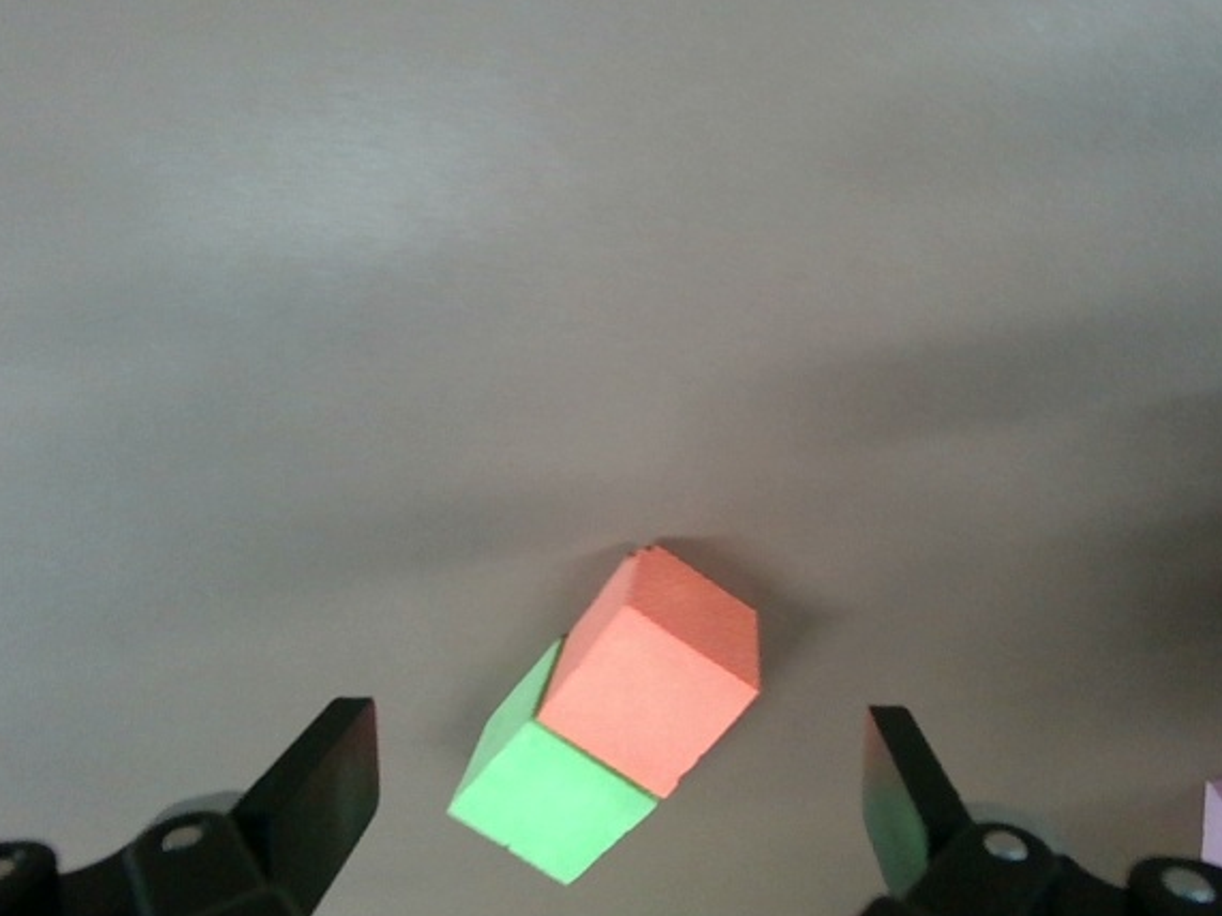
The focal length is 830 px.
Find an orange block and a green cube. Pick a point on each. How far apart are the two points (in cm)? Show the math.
Orange block: pixel (655, 673), depth ≈ 30.0 cm
Green cube: pixel (542, 799), depth ≈ 32.2 cm
Difference across the image ≈ 7.2 cm
Depth difference = 32.2 − 30.0 = 2.2 cm
Straight-line distance = √(difference across the image² + depth difference²) = √(7.2² + 2.2²) = 7.5 cm
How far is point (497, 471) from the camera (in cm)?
34.5
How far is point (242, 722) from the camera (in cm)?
40.0
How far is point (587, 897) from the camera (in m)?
0.417
